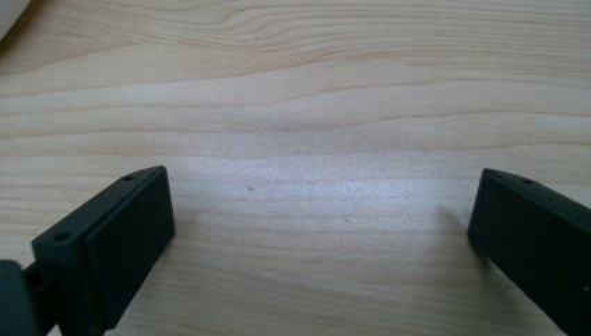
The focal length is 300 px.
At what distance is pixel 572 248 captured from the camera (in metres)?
0.059

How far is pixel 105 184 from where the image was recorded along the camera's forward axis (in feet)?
0.334

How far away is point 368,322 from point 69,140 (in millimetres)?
118

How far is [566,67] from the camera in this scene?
0.127 meters

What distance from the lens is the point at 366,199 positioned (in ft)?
0.331

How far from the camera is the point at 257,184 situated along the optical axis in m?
0.102

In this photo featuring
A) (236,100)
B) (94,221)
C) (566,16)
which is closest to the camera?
(94,221)

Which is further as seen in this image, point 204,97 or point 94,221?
point 204,97

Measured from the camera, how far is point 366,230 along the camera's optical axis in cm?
9.6

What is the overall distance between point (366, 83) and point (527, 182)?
6.6 cm

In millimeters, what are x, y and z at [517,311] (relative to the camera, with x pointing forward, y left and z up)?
(87, -64, -41)

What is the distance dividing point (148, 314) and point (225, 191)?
0.042 metres

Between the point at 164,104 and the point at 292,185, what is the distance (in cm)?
5.9

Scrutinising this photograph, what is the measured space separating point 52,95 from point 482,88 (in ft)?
0.558

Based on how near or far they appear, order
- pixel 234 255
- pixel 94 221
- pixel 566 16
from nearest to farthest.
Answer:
pixel 94 221
pixel 234 255
pixel 566 16

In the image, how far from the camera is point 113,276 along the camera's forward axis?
0.200 ft

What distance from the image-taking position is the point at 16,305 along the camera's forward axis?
0.157 ft

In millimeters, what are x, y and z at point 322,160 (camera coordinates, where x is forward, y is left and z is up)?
(106, -9, 3)

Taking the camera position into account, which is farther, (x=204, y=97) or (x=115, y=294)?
(x=204, y=97)

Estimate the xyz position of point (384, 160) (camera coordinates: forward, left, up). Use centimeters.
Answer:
(10.7, -3.1, 0.3)

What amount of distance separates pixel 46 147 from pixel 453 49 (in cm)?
16.4

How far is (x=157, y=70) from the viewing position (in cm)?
12.3

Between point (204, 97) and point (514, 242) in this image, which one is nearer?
point (514, 242)
